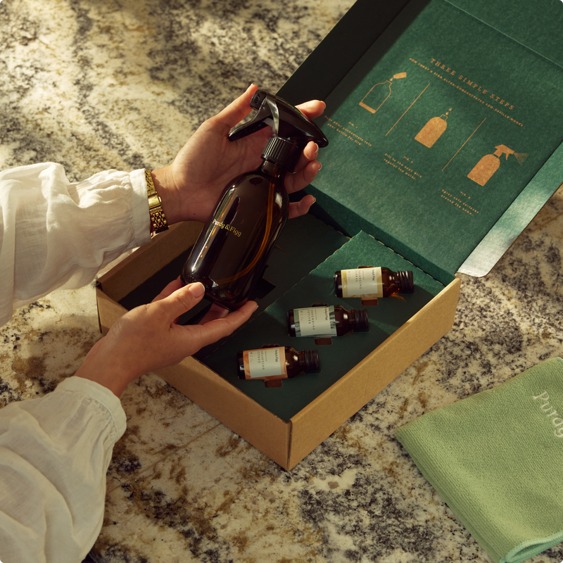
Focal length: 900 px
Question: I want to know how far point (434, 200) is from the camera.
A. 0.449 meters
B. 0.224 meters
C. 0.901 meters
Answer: C

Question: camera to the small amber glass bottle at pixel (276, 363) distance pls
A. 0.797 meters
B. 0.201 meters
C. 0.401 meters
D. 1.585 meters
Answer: A

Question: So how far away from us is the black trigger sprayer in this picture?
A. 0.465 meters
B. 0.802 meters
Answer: B

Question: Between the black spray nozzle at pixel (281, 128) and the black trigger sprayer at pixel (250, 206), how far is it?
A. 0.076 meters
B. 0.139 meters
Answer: A

